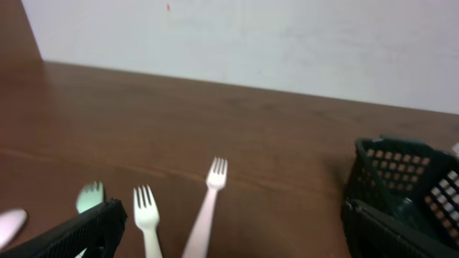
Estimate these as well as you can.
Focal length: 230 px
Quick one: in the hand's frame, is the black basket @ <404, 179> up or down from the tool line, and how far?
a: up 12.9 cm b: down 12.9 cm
b

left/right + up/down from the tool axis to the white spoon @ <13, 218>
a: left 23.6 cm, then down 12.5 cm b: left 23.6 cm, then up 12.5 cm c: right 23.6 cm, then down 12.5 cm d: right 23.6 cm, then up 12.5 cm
a

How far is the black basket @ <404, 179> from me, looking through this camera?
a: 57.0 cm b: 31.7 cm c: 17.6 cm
b

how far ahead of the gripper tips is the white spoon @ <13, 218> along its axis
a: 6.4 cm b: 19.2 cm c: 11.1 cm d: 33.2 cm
c

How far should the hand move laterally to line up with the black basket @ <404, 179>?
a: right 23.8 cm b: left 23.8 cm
a

